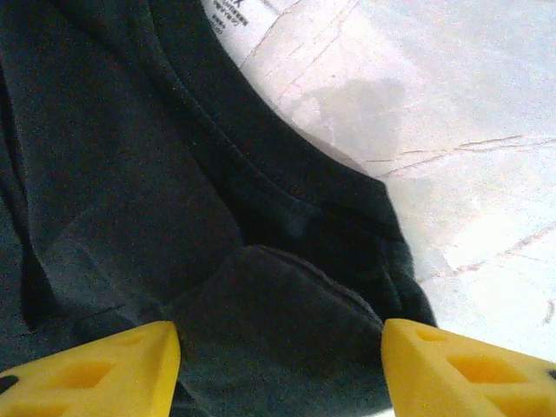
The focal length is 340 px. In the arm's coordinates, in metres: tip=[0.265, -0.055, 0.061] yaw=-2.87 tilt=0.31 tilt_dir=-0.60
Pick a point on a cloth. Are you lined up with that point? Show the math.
Cloth: pixel (278, 322)
Where the gripper would land: (281, 331)
Error right in the image ≈ -0.001 m
Error up in the image ≈ 0.001 m
Image right, in the arm's axes = (cos(yaw), sin(yaw)) = (cos(-2.87), sin(-2.87)) = (-0.963, -0.268)
Image up, in the arm's axes = (-sin(yaw), cos(yaw)) = (0.268, -0.963)
Move = error right · image right + error up · image up = -0.001 · (-0.963, -0.268) + 0.001 · (0.268, -0.963) = (0.001, -0.001) m
Goal = tip + move = (0.265, -0.055) + (0.001, -0.001) = (0.266, -0.056) m
Distance to move = √(0.001² + (-0.001)²) = 0.001 m
Lined up (within 0.02 m)? 0.001 < 0.02, so yes
